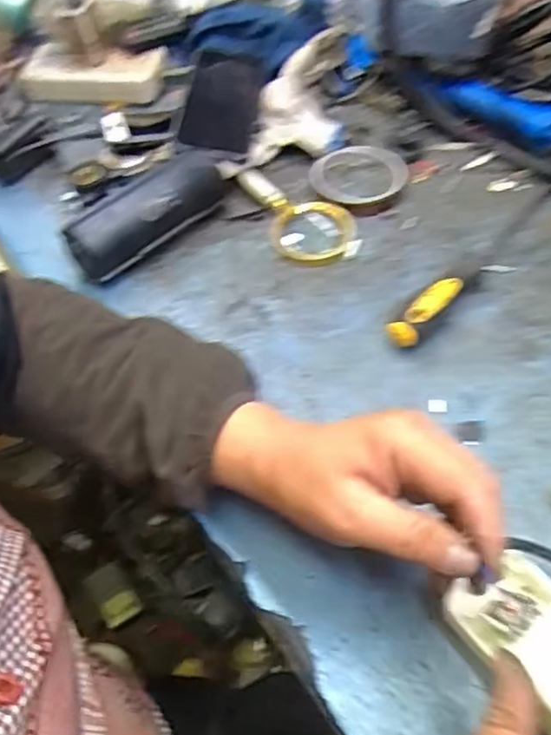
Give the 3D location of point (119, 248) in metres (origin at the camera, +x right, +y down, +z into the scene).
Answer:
(-0.132, -0.101, 0.570)

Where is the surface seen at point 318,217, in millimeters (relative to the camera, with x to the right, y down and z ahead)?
(39, -137, 616)

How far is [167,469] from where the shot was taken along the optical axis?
397mm

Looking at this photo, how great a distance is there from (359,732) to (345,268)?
14.38 inches

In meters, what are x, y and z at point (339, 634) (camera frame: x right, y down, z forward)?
(0.037, 0.156, 0.398)

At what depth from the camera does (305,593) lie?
0.414 meters

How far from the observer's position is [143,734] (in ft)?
1.379

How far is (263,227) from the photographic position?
625mm

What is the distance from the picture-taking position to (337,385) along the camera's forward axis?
20.30 inches

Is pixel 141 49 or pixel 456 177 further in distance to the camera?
pixel 141 49

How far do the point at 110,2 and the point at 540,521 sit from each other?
2.215 ft

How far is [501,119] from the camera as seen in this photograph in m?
0.681

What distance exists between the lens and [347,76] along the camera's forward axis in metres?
0.752

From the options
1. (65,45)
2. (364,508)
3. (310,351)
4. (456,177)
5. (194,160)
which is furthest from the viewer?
(65,45)

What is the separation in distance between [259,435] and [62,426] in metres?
0.133

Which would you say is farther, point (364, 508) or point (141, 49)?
point (141, 49)

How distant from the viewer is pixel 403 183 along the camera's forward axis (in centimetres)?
64.8

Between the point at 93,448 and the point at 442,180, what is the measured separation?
439 mm

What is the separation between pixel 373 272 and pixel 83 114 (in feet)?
1.262

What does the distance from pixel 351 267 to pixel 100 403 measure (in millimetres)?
274

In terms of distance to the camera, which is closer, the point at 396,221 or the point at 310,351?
the point at 310,351

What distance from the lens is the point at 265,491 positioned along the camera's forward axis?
0.381 meters

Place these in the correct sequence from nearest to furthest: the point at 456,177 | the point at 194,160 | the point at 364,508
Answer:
the point at 364,508 < the point at 194,160 < the point at 456,177
